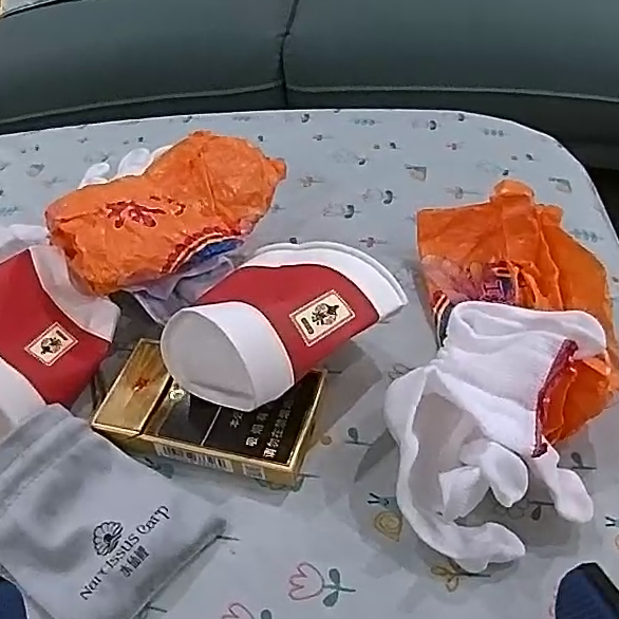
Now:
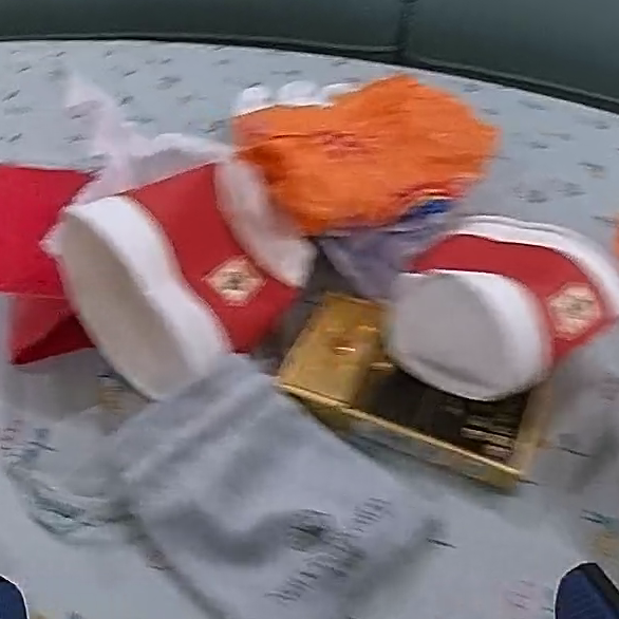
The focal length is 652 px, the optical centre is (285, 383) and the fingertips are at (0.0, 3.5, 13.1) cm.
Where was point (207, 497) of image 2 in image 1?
[29, 522]
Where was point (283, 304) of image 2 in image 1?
[100, 355]
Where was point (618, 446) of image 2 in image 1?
[391, 431]
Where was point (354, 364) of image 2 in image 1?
[151, 397]
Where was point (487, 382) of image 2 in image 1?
[249, 396]
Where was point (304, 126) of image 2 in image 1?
[102, 201]
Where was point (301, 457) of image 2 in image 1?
[104, 481]
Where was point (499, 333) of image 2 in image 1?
[237, 353]
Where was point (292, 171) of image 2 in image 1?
[79, 247]
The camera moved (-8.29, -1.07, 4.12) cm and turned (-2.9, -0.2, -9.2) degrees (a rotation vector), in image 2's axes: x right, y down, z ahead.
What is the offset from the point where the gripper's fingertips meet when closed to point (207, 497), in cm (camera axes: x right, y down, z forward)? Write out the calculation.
Same point in image 1: (29, 522)
Lens distortion: too large to triangulate
Estimated depth ~ 20.3 cm
Right of the camera = (x - centre x) * depth / focal length = (207 - 285) * 20.3 / 652 = -2.4 cm
Down from the camera = (y - centre y) * depth / focal length = (497 - 383) * 20.3 / 652 = 3.5 cm
From the fingertips = (right, down, depth) - fingertips = (-2.4, 3.5, 20.3) - (0.0, 3.5, 13.1) = (-2.4, 0.0, 7.2) cm
Between the fingers? no
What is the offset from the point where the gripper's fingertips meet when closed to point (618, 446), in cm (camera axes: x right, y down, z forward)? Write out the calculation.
Same point in image 1: (391, 431)
Lens distortion: too large to triangulate
Estimated depth ~ 23.4 cm
Right of the camera ~ 13.2 cm
Down from the camera ~ 2.5 cm
From the fingertips = (right, down, depth) - fingertips = (13.2, 2.5, 23.4) - (0.0, 3.5, 13.1) = (13.2, -1.0, 10.3) cm
Between the fingers? no
